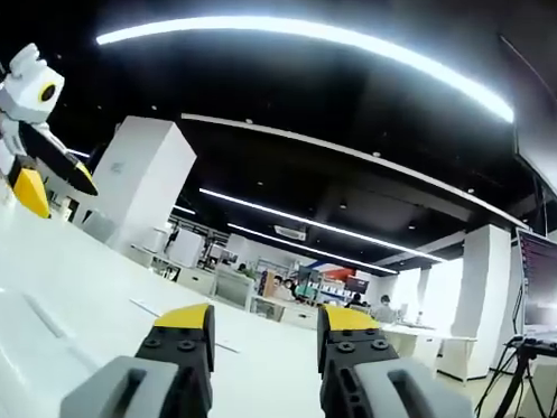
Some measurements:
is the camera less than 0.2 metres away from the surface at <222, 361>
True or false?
False.
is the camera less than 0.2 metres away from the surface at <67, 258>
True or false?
False.
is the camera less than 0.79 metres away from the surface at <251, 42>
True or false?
False.
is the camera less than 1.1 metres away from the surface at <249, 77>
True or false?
False.
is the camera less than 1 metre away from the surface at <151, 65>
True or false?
False.
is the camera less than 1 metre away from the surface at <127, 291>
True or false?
True.
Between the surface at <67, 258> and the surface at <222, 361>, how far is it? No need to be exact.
Around 0.5 metres.
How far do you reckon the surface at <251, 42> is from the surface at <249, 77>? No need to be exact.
Around 0.5 metres.
